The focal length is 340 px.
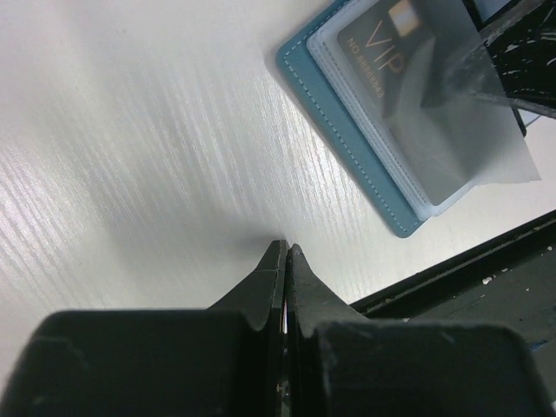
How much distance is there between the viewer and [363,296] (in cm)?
17.1

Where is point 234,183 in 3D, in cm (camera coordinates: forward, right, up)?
(13.8, -2.0, 1.0)

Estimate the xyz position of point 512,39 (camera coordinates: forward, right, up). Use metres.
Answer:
(0.107, 0.073, 0.054)

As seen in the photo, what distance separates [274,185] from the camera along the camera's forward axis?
14.3cm

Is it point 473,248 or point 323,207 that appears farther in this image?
point 473,248

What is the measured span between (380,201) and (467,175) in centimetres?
4.2

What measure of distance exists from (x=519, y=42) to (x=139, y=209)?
5.62 inches

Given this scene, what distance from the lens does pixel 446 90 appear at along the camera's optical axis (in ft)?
0.458

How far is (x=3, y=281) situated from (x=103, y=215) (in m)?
0.043

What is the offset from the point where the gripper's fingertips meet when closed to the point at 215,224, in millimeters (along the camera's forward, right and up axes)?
(-9, -28, 13)

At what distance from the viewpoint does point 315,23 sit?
0.423 ft

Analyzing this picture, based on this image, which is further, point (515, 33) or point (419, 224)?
point (419, 224)

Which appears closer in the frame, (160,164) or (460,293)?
(160,164)

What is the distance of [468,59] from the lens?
0.123 meters

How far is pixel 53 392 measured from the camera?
2.9cm

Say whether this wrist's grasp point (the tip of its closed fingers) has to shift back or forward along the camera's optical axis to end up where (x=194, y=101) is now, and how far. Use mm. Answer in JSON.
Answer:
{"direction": "back", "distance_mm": 23}

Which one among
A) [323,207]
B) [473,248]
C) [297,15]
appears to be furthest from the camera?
[473,248]

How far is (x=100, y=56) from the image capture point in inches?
4.51

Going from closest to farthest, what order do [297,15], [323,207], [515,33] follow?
[515,33], [297,15], [323,207]

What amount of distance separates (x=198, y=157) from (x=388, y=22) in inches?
3.51

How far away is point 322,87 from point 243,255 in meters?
0.076

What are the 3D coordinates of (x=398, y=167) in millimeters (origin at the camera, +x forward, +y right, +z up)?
(147, 50, 18)

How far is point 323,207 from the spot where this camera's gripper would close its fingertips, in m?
0.027

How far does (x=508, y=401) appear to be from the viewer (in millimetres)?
29

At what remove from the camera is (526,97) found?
114 mm

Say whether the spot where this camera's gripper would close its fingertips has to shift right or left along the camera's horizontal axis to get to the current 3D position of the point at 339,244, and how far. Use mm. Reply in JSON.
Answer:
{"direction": "right", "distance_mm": 26}

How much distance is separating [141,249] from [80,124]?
5.1 centimetres
